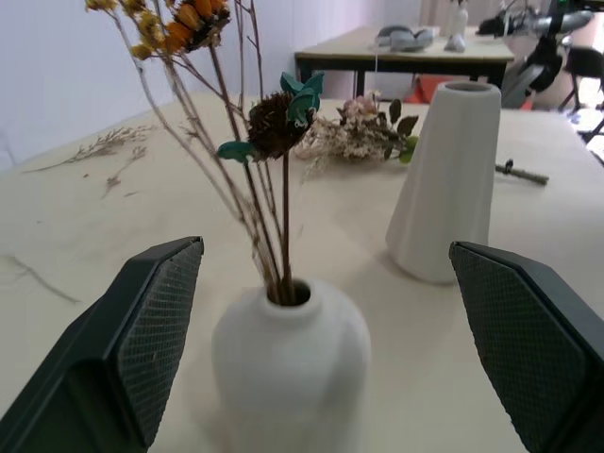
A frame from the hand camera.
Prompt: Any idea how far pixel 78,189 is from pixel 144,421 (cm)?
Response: 50.3 cm.

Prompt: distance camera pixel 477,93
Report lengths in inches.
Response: 9.2 in.

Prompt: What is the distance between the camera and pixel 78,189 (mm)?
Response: 489 mm.

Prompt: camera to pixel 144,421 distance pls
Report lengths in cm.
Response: 6.8 cm.

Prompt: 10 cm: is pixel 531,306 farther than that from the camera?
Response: No.

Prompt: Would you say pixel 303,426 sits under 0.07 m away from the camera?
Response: No.

